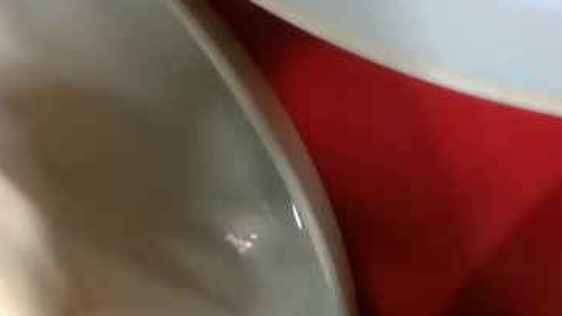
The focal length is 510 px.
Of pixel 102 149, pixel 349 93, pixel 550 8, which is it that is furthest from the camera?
pixel 102 149

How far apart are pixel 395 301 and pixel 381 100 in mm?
37

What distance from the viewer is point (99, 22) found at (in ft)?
0.29

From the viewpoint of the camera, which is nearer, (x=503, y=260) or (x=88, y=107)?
(x=503, y=260)

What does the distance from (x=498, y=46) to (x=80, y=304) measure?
10.0cm

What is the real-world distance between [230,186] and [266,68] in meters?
0.02

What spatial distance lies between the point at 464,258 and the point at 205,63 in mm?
52

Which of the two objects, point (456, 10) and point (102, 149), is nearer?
point (456, 10)

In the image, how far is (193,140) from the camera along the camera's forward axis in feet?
0.29

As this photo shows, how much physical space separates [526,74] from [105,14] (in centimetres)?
6.6

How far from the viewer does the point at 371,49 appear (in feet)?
0.22

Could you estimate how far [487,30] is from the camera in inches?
2.41

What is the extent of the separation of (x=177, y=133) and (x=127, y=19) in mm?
20

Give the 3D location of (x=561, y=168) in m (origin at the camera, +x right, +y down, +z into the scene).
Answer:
(0.040, 0.001, 0.067)

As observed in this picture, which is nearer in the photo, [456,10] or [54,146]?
[456,10]

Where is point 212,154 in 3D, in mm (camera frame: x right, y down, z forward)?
(-11, -1, 88)

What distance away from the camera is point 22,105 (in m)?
0.10

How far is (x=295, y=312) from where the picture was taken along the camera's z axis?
93mm

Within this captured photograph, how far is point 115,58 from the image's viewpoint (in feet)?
0.29

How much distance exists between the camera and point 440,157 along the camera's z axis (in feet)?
0.25

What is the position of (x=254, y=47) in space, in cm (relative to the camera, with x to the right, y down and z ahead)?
(-0.4, -1.7, 8.1)

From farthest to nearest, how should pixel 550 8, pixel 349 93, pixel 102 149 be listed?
1. pixel 102 149
2. pixel 349 93
3. pixel 550 8

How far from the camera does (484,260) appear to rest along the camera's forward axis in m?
0.08
